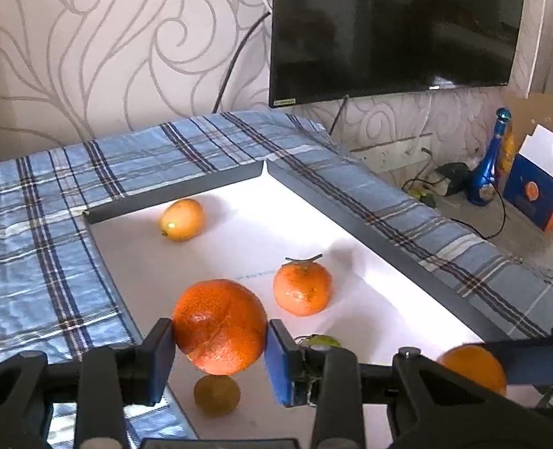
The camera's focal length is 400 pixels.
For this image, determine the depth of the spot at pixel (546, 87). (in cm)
In camera coordinates, the spot at pixel (546, 87) has a depth of 145.1 cm.
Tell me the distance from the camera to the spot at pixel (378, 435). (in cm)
The camera is separated from the spot at pixel (378, 435) by 18.7 cm.
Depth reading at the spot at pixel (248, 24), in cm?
From the viewpoint of this photo, the spot at pixel (248, 24) is 62.0 cm away.
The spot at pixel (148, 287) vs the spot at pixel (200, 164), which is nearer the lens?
Comparing how far the spot at pixel (148, 287) and the spot at pixel (200, 164) are from the camera, the nearer is the spot at pixel (148, 287).
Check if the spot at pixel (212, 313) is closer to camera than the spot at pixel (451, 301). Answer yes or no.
Yes
